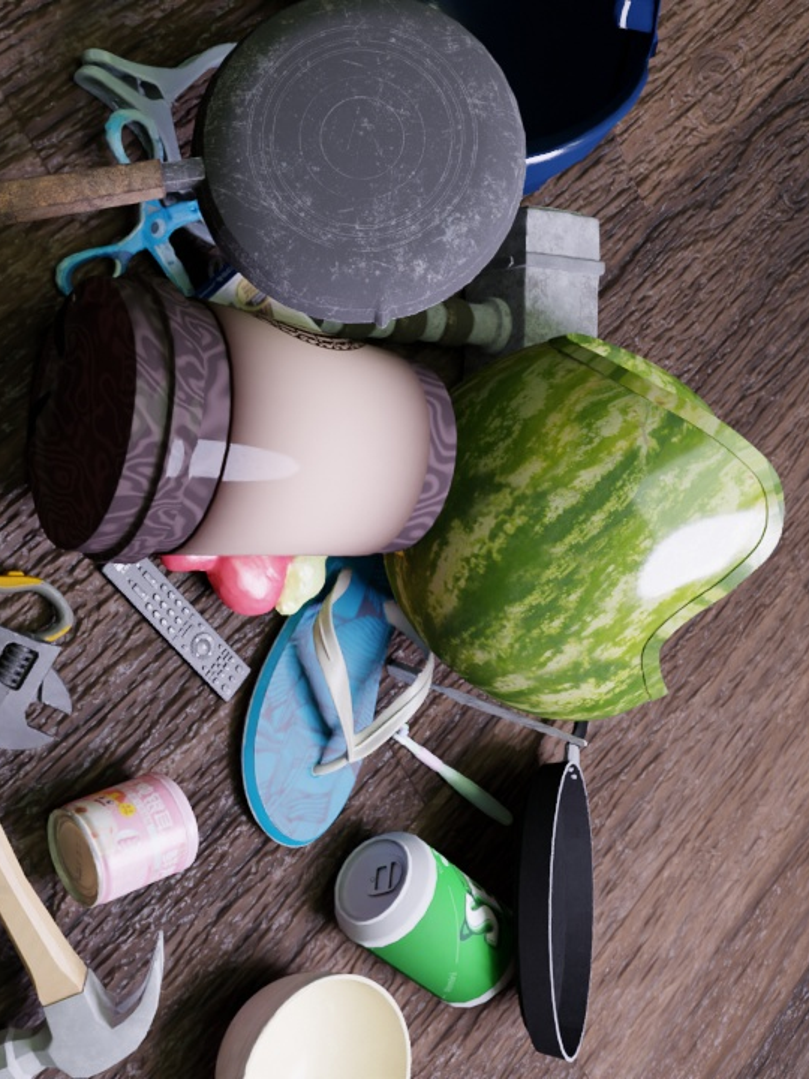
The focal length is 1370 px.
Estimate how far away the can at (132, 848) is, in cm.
88.1
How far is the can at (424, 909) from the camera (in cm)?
102.6
